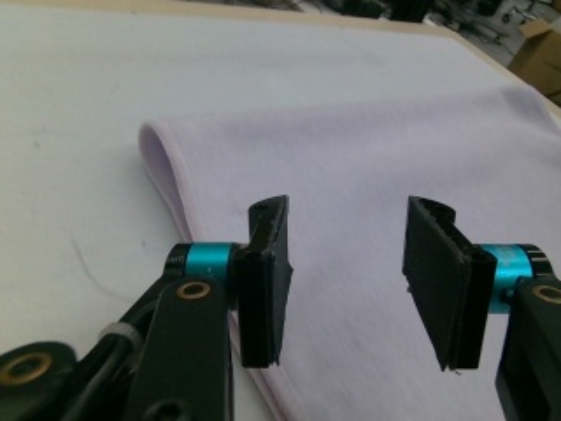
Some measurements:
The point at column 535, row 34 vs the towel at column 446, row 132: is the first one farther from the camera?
Yes
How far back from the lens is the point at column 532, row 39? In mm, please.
2303 millimetres, roughly.
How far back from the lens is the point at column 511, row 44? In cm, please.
Depth: 290.1 centimetres.
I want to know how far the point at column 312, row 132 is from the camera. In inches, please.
It's roughly 9.0 inches from the lens.
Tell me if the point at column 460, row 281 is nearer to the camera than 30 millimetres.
No
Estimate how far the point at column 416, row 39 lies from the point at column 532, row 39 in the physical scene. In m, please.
Just about 2.537 metres.
